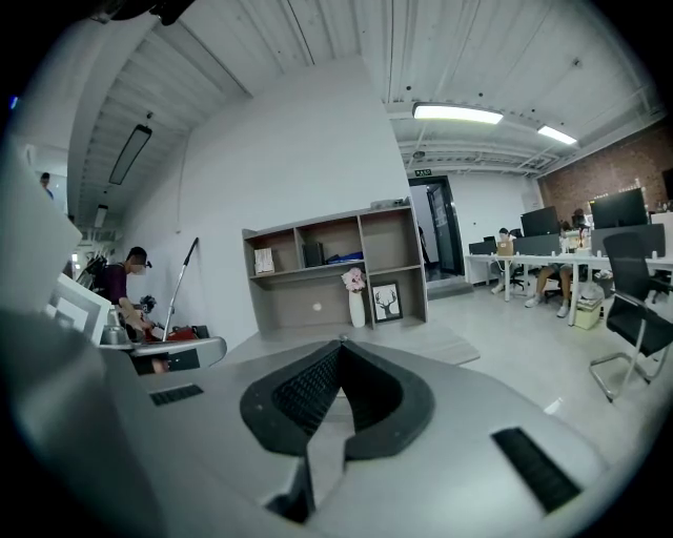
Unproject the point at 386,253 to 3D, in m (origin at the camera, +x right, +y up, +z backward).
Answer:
(0.231, 0.056, -0.813)

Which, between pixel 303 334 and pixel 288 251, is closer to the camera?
pixel 303 334

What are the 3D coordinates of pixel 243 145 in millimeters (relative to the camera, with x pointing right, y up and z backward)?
(-762, 920, -942)

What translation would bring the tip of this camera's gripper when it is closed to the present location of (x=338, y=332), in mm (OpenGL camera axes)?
(-13, -283, -641)

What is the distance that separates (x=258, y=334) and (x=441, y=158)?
409.0cm

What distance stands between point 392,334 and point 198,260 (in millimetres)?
1510

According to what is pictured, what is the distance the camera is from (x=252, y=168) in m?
0.928

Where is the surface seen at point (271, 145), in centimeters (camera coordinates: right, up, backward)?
(-48.8, 82.6, -90.0)

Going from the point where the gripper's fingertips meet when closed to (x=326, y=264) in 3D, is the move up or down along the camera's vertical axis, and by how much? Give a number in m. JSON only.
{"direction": "up", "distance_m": 0.054}

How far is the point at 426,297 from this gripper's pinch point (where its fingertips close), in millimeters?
704

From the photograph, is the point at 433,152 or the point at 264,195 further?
the point at 433,152

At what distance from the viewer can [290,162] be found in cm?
88.1

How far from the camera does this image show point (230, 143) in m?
0.965

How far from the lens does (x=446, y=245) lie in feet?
11.123

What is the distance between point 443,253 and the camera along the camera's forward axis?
3532 millimetres

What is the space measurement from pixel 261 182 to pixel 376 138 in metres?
0.782

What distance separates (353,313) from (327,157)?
0.903 m

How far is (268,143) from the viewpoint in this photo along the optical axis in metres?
0.904

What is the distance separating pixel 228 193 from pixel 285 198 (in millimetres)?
511

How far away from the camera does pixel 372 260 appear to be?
82.3cm

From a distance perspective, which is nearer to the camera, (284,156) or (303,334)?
(303,334)

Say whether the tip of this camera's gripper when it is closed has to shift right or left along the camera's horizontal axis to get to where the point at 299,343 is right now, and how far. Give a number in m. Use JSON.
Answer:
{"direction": "left", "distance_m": 0.194}

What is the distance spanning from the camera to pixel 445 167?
106.25 inches

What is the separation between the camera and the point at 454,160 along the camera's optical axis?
2.648 metres

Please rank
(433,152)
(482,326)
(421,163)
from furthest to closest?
(421,163)
(433,152)
(482,326)

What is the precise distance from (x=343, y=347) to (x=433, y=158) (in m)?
3.857

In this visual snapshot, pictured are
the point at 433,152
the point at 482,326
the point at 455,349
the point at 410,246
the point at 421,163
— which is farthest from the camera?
the point at 421,163
